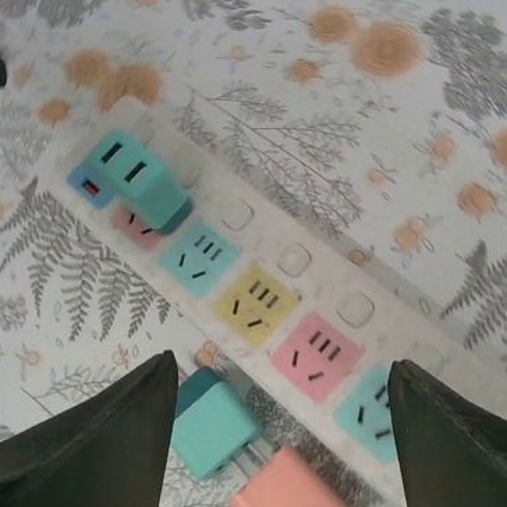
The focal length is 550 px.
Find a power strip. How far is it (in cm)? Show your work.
Location: (323, 284)
Edge pixels: (248, 375), (339, 255)
Apparent size = sqrt((339 - 248)^2 + (375 - 255)^2) = 151 px
True size ≈ 7.7 cm
Depth = focal length * true size / apparent size = 550 * 7.7 / 151 = 28.0 cm
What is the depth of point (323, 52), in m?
0.353
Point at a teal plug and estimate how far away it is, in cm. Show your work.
Location: (216, 426)
Edge pixels: (175, 451), (237, 394)
Apparent size = sqrt((237 - 175)^2 + (451 - 394)^2) = 84 px
True size ≈ 4.1 cm
Depth = focal length * true size / apparent size = 550 * 4.1 / 84 = 26.8 cm
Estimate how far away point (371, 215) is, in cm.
31.8
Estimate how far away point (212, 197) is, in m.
0.305
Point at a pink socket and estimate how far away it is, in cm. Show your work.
Location: (315, 357)
Edge pixels: (294, 383), (339, 330)
Apparent size = sqrt((339 - 294)^2 + (383 - 330)^2) = 70 px
True size ≈ 3.4 cm
Depth = focal length * true size / apparent size = 550 * 3.4 / 70 = 26.7 cm
